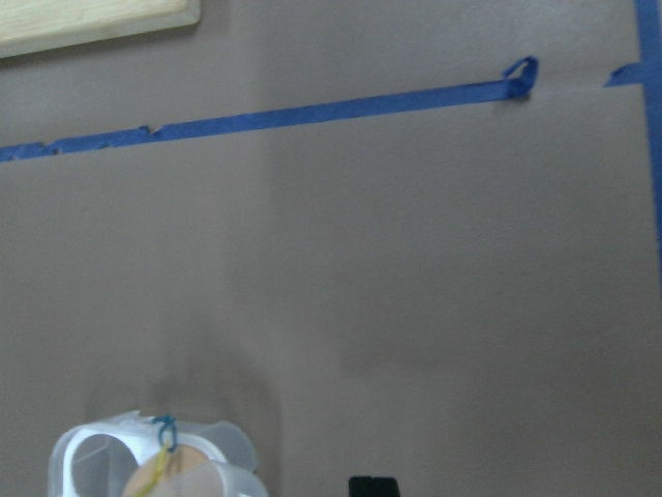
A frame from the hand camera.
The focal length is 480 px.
Input: Compare the depth of the surface at [407, 389] and the surface at [124, 187]; which is closer to the camera?
Output: the surface at [407, 389]
Input: Is it the case that the surface at [390, 467] lies farther from the camera than the surface at [88, 113]? Reply YES or NO.
Output: NO
Input: How far into the scene is the surface at [425, 266], counting from the camera? Answer in cm.
Output: roughly 23.8 cm
Input: Length of the straight line joining the surface at [425, 266] and the surface at [124, 187]? Answer in cm.
Output: roughly 18.4 cm
Input: how far away is the surface at [607, 385] from the camera in this shot
Answer in cm.
Output: roughly 21.3 cm
Input: depth of the surface at [24, 475]
Answer in cm.
Output: roughly 29.5 cm
Input: how far away is the surface at [607, 385] from the surface at [407, 389]
Answer in cm.
Output: roughly 9.0 cm
